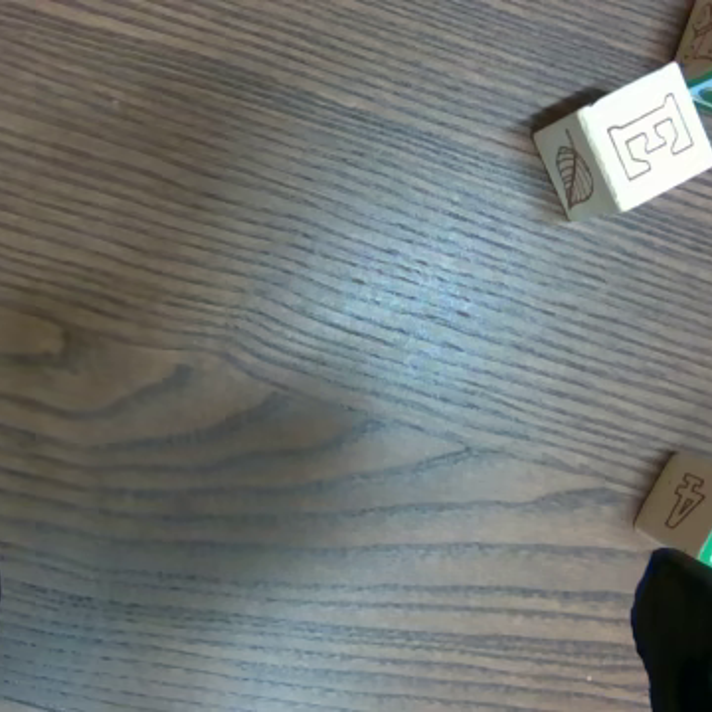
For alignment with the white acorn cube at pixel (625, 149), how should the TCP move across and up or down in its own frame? right: 9.1 centimetres; up: 4.7 centimetres
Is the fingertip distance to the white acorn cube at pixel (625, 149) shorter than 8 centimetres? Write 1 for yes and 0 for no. 0
